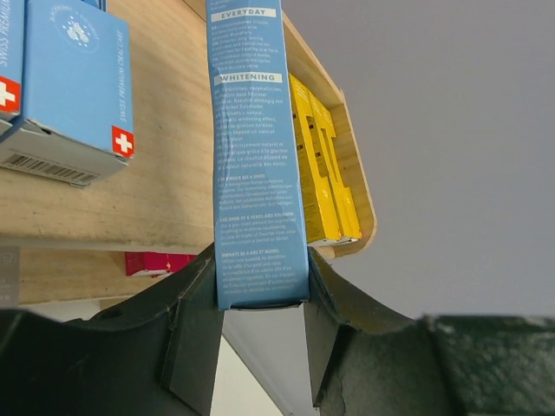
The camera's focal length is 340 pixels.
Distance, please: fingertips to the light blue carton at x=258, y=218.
approx 1.2 inches
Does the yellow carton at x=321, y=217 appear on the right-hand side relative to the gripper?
Yes.
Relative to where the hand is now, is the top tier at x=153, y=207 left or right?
Left!
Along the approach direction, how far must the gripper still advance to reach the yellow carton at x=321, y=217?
The yellow carton at x=321, y=217: 3.7 inches.
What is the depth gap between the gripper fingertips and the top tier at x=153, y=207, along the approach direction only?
Around 1.0 inches to go.
